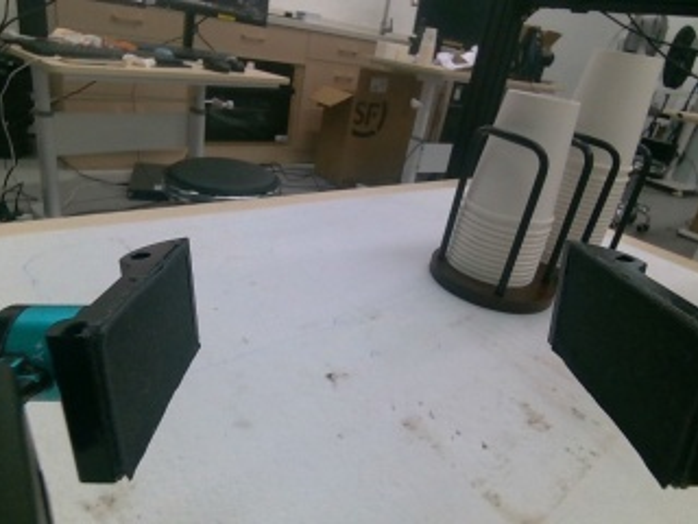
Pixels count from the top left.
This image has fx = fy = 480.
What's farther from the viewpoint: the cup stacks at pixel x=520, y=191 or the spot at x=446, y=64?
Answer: Probably the spot at x=446, y=64.
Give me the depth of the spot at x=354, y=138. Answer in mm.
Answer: I'd say 2720 mm.
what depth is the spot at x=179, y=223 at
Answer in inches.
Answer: Its depth is about 17 in.
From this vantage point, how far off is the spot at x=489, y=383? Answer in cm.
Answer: It's 29 cm away.
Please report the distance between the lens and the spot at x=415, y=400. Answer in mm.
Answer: Somewhere near 266 mm.
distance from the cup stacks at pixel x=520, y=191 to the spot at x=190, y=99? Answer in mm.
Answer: About 1901 mm apart.
